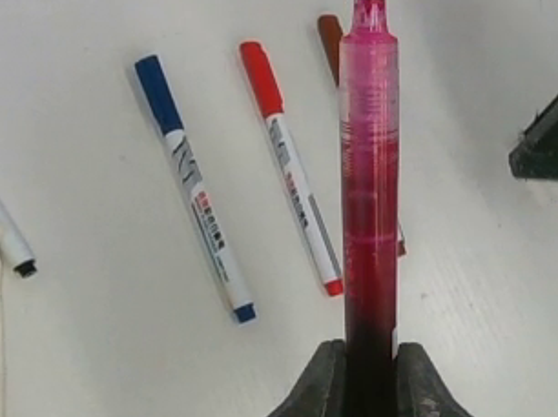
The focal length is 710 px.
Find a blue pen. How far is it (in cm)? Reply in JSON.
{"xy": [150, 75], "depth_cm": 34.4}
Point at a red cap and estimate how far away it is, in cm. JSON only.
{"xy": [265, 84], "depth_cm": 37.0}
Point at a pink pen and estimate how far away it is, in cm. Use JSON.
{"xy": [369, 73], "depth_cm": 10.9}
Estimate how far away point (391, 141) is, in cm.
11.4
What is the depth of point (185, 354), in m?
0.33
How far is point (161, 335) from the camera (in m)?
0.33
